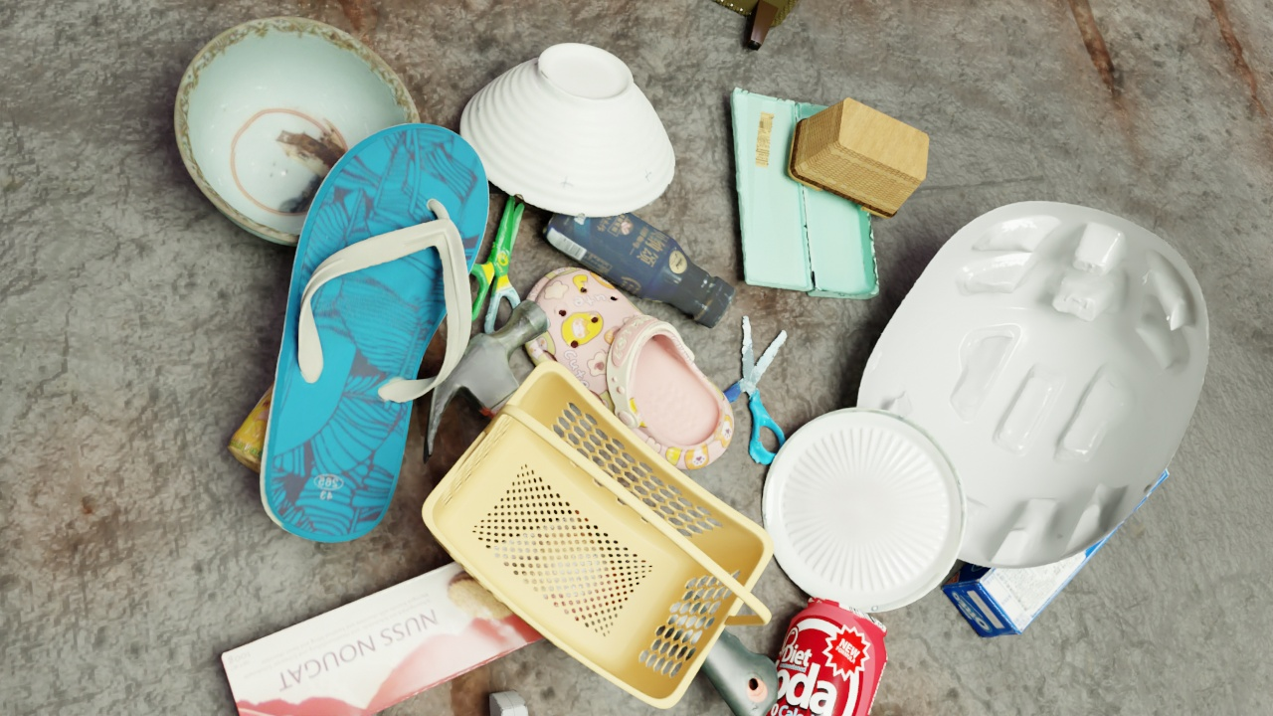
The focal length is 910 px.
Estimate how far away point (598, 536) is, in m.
0.47
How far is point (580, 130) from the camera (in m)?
0.68
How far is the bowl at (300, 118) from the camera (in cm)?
65.4
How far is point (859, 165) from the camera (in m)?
0.77
